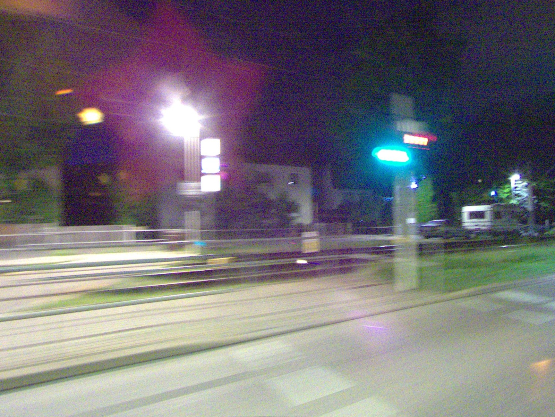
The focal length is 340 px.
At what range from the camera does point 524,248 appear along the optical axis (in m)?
12.1

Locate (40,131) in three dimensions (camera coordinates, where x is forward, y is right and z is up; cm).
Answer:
(1616, -1142, 358)

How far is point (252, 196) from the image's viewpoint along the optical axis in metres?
23.2

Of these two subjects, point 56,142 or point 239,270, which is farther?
point 56,142

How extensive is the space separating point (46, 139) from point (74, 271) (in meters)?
10.6

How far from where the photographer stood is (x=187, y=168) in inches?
1259

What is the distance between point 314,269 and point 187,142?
23.3 meters

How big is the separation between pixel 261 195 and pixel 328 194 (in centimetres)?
1778

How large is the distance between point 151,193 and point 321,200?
2612 centimetres

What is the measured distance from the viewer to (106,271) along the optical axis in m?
8.43

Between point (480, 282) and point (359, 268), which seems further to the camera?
point (359, 268)

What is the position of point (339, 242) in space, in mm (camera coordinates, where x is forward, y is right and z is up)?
(18545, 3337, -1780)

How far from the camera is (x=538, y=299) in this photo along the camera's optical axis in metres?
6.03

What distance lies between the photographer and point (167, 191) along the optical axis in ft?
91.0

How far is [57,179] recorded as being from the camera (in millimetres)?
23516

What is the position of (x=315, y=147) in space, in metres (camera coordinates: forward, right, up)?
(66.53, 7.31, 11.39)

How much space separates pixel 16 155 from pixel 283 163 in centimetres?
2189

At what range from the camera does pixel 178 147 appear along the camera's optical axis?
28.0 meters

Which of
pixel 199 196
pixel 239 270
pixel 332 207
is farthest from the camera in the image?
pixel 332 207

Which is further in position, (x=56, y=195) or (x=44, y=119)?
(x=56, y=195)

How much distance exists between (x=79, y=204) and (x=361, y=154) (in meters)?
30.3

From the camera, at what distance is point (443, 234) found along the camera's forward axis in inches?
940

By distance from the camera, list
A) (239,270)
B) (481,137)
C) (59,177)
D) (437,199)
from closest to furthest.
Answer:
(239,270) < (59,177) < (437,199) < (481,137)
